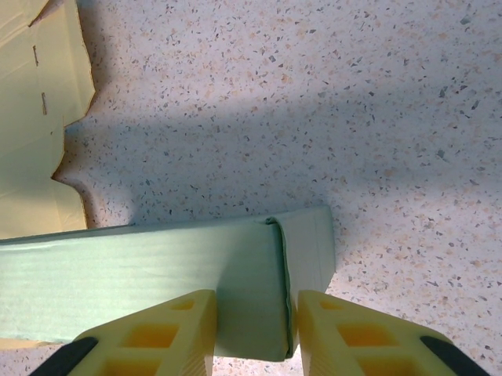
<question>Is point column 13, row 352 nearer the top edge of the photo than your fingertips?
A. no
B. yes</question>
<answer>A.</answer>
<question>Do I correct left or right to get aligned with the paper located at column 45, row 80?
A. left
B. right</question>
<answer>A.</answer>
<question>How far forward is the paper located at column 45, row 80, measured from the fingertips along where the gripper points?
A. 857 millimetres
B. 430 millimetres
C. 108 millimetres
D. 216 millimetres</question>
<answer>D.</answer>
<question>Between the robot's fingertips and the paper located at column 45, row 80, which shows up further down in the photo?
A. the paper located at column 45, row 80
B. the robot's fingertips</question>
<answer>B.</answer>
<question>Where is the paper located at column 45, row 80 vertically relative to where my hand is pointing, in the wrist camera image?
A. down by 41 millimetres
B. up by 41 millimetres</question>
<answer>B.</answer>
